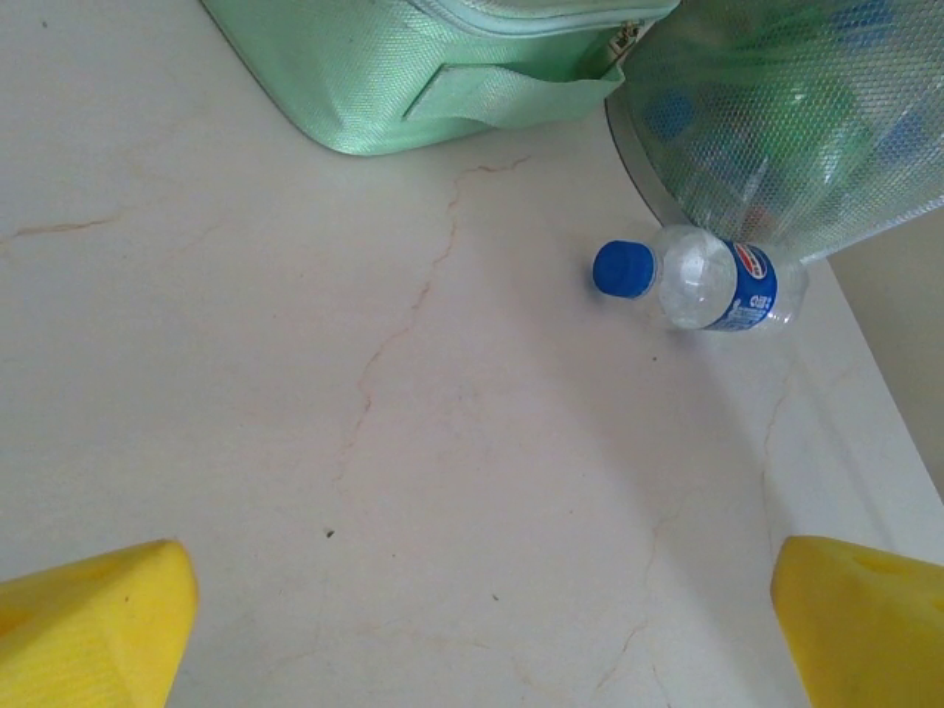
How should the TCP move vertically in its camera image, up or down, to point straight at the mint-green zip case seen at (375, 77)? Up, toward the mint-green zip case.
Where is the blue Pepsi label left-right relative to the gripper fingers, and how far? Report lengths in centimetres. A rough figure will do. Should be 16 centimetres right.
For the next grasp on the blue cap seen at (624, 266), shift left or shift right? Hmm, right.
Give the along-axis distance from the fingertip plane to the mint-green zip case. Report lengths in centimetres. A rough figure will do. Looks like 18 centimetres.
